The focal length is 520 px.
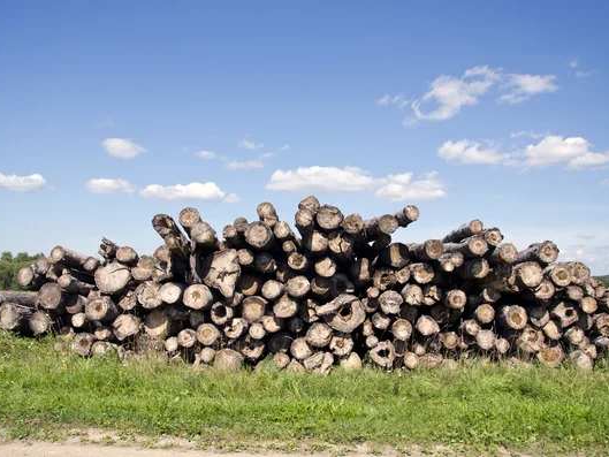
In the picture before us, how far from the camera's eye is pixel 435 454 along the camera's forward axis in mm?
4860

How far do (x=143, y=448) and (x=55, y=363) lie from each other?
3371 mm

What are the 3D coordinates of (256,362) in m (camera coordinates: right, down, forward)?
(-0.75, 2.08, 8.18)

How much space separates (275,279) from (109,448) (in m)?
3.92

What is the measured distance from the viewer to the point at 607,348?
8.46 meters

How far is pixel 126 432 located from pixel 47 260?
16.0 ft

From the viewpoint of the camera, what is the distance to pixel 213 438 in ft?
16.7

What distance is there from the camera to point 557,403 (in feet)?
19.6

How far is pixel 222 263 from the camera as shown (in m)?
7.95

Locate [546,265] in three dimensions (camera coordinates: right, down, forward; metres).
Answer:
(3.83, 0.58, 8.23)

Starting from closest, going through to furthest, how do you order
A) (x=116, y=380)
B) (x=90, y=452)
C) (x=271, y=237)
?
(x=90, y=452) < (x=116, y=380) < (x=271, y=237)

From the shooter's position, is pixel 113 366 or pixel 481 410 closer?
pixel 481 410

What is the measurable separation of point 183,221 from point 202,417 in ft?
11.3

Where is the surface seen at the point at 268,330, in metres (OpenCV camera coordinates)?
(-0.54, 1.57, 8.03)

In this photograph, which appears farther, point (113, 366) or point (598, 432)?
point (113, 366)

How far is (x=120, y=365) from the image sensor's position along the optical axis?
746 cm

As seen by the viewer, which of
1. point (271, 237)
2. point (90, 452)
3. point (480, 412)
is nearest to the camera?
point (90, 452)

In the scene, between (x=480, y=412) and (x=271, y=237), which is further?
(x=271, y=237)

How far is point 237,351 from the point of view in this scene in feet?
26.5

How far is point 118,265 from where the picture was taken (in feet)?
28.9

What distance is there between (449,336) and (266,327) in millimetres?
2929

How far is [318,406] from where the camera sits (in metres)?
5.70

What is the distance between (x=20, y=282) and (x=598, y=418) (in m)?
9.02
